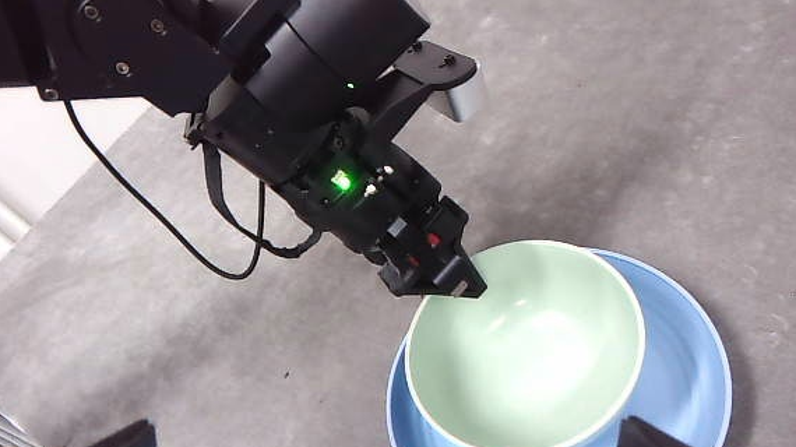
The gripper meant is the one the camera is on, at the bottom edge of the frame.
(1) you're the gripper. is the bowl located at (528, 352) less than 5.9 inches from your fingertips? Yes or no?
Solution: No
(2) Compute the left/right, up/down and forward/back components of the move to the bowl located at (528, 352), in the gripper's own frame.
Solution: Right by 3.6 inches, then down by 4.5 inches, then forward by 10.2 inches
